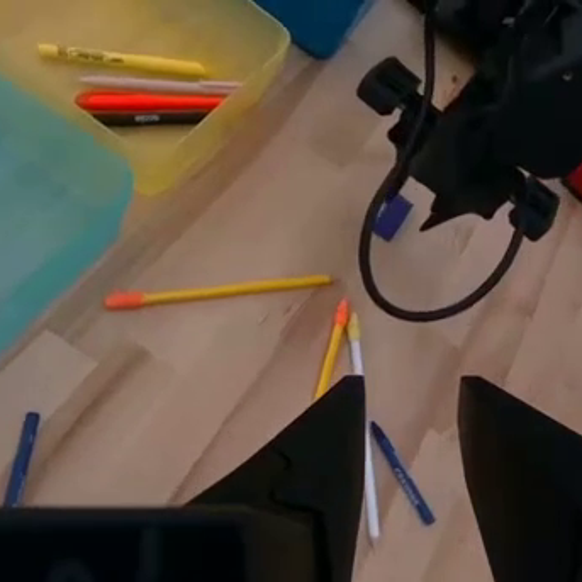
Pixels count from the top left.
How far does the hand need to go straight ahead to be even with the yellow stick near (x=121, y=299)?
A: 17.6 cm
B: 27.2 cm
B
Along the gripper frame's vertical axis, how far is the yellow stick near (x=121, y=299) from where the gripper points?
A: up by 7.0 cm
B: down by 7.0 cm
B
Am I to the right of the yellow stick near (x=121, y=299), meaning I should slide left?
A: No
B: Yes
B
